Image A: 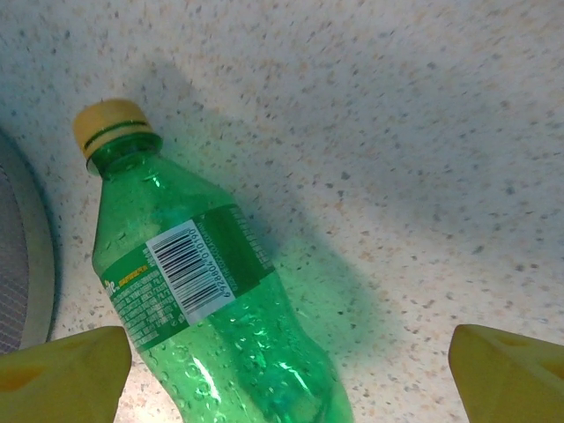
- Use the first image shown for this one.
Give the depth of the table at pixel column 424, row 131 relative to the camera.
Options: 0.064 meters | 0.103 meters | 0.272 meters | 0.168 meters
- 0.168 meters
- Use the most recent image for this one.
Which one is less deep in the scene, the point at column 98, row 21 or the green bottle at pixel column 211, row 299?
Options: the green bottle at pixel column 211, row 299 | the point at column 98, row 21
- the green bottle at pixel column 211, row 299
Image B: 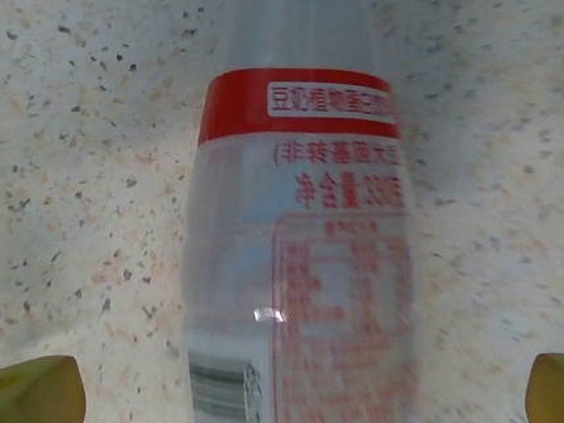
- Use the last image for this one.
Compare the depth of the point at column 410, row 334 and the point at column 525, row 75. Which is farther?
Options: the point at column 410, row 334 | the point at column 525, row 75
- the point at column 525, row 75
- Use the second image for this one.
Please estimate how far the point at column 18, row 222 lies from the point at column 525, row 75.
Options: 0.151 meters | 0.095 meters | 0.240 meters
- 0.151 meters
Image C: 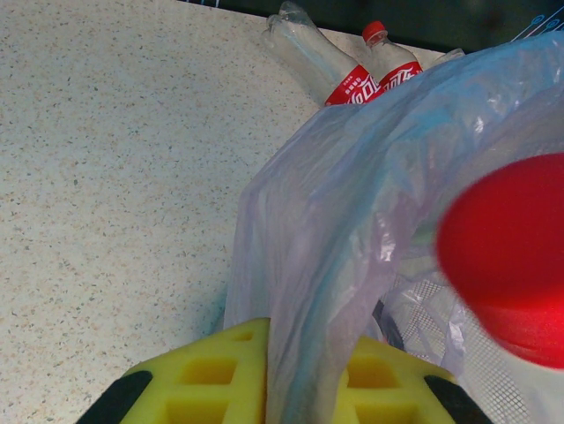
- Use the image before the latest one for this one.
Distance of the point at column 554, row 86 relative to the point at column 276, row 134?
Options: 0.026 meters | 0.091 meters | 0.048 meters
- 0.091 meters
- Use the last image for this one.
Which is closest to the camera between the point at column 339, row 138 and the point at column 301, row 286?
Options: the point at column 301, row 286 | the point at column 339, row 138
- the point at column 301, row 286
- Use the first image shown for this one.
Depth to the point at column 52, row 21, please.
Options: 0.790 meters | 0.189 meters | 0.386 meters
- 0.189 meters
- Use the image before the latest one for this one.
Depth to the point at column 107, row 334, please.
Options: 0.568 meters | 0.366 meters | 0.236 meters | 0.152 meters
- 0.152 meters
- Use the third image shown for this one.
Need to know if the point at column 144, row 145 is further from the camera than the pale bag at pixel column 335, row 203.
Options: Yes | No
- Yes
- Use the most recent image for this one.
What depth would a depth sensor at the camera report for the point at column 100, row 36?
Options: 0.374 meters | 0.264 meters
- 0.374 meters
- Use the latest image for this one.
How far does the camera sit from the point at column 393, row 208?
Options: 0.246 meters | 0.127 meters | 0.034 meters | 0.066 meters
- 0.066 meters
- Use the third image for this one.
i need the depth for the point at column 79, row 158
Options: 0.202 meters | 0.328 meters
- 0.328 meters
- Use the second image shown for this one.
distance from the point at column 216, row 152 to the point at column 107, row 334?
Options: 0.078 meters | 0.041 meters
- 0.078 meters
